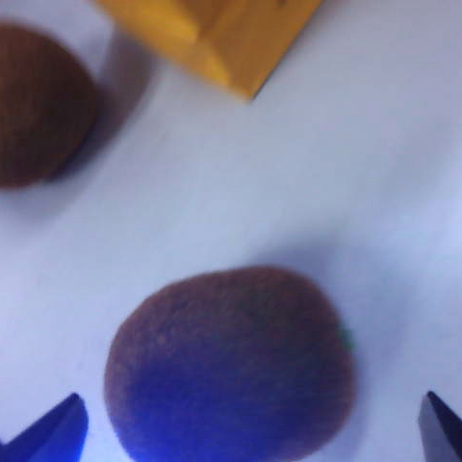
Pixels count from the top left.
Q: How much lateral travel brings the tool tip in line with the kiwifruit @ [39, 103]?
1: 0.093 meters left 2: 0.093 meters right
A: 1: 0.093 meters left
Q: How far does the hand need to go straight ahead to be even with the kiwifruit @ [39, 103]?
1: 0.109 meters 2: 0.199 meters
A: 1: 0.109 meters
Q: Looking at the wrist camera feed, what's the up/down separation between the kiwifruit @ [39, 103] and the gripper's pointing line?
1: 0.034 meters up 2: 0.034 meters down
A: 1: 0.034 meters up
